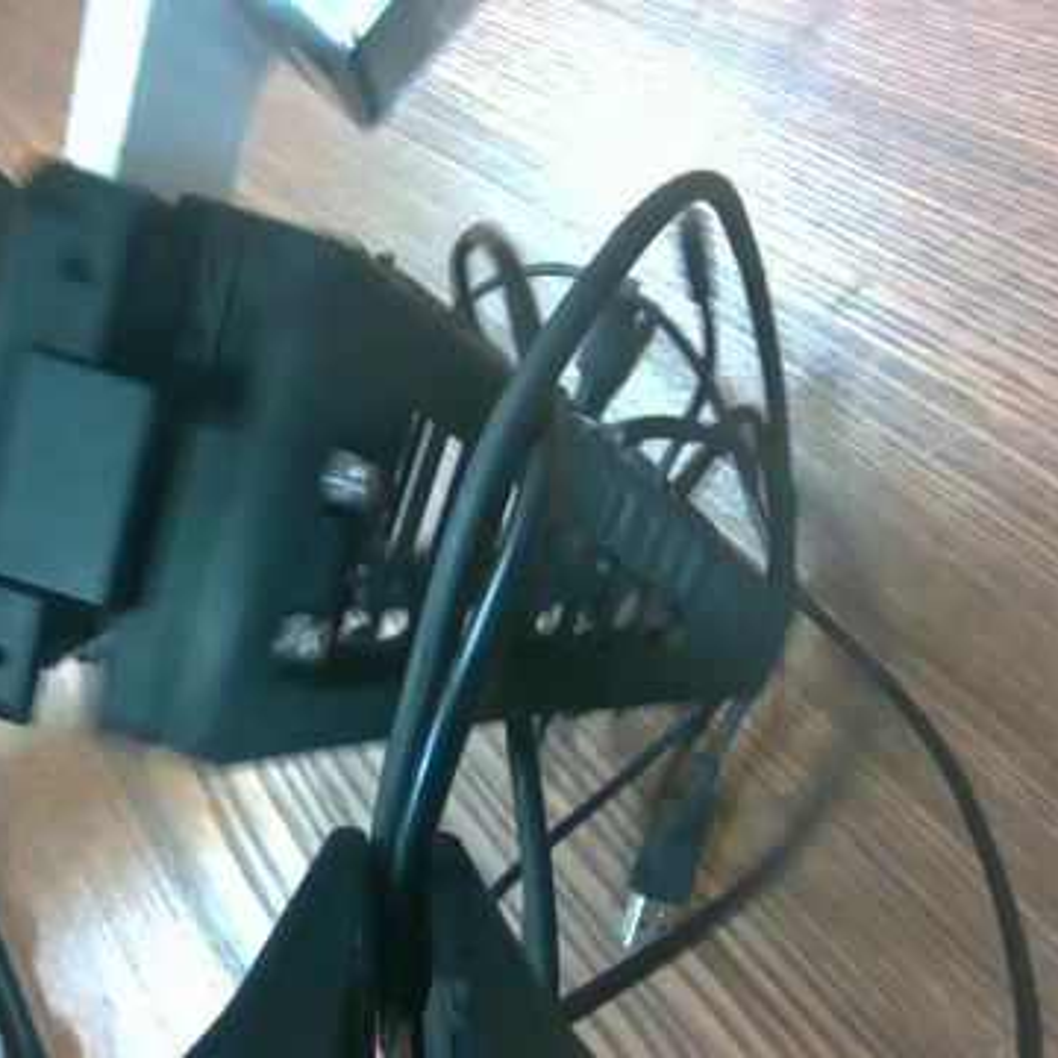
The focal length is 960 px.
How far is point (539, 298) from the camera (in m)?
0.300
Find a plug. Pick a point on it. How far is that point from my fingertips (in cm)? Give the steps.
Where the fingertips would meet: pixel (397, 876), depth ≈ 9.5 cm
Plug: pixel (665, 865), depth ≈ 23.7 cm
Forward = object depth - fingertip depth = 23.7 - 9.5 = 14.2 cm
Right of the fingertips ≈ 6.7 cm
Down from the fingertips ≈ 5.0 cm
Distance = √(forward² + right² + down²) = √(14.2² + 6.7² + 5.0²) = 16.5 cm
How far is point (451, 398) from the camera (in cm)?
11.0
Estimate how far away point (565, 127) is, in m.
0.316
